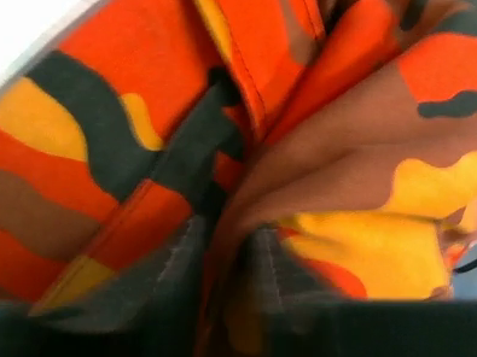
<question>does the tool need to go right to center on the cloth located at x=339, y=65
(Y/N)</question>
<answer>Y</answer>
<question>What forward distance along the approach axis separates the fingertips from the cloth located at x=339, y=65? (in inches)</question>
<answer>In the pointing direction, the distance still to close between the jaws and the cloth located at x=339, y=65 is 2.3 in.</answer>
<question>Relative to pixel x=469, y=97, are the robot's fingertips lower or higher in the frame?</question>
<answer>In the frame, the robot's fingertips appear lower than pixel x=469, y=97.</answer>
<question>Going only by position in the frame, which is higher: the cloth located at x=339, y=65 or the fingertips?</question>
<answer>In the frame, the cloth located at x=339, y=65 appears higher than the fingertips.</answer>
